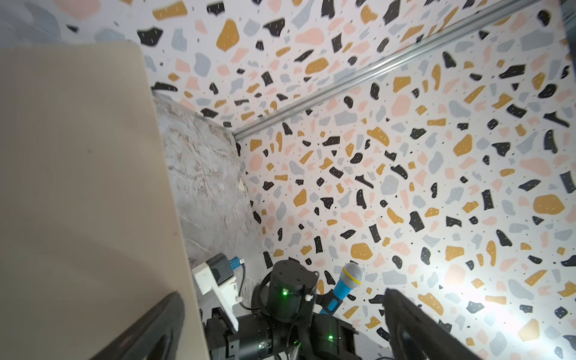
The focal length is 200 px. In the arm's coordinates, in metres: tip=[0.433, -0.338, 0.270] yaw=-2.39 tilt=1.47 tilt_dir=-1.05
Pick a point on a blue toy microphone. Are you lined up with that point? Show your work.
Blue toy microphone: at (351, 275)
Where the gripper would land, going straight down: (203, 323)
Gap right in the picture: about 0.395 m
Gap up in the picture: about 0.197 m
Picture right, in the arm's axes = (cos(yaw), sin(yaw)) = (cos(-2.39), sin(-2.39)) = (-0.731, -0.683)
Picture up, in the arm's axes = (-sin(yaw), cos(yaw)) = (0.683, -0.731)
Move = gap right * picture right + gap up * picture up = 0.395 * (-0.731, -0.683) + 0.197 * (0.683, -0.731) = (-0.154, -0.414) m
New position = tip + move = (0.433, -0.338) + (-0.154, -0.414) = (0.279, -0.752) m
Length of the move = sqrt((-0.154)^2 + (-0.414)^2) = 0.442 m
Lined up (within 0.02 m)? 0.442 >= 0.02, so no
